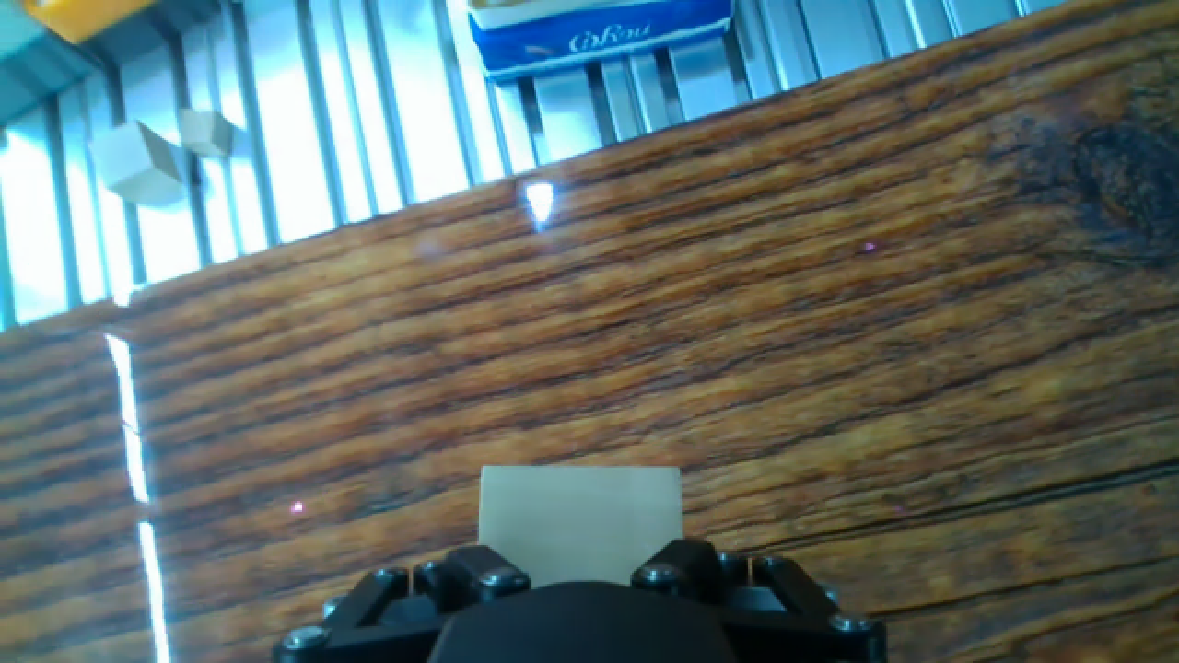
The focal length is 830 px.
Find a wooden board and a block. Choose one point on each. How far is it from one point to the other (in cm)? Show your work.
Wooden board: at (829, 306), depth ~ 44.9 cm
Block: at (137, 166), depth ~ 45.4 cm
Difference in the image plane ~ 38.3 cm
Depth difference = 45.4 - 44.9 = 0.5 cm
Distance = sqrt(difference in the image plane**2 + depth difference**2) = sqrt(38.3**2 + 0.5**2) = 38.3 cm
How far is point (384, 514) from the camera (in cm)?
44.6
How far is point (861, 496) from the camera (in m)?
0.43
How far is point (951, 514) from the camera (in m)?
0.43
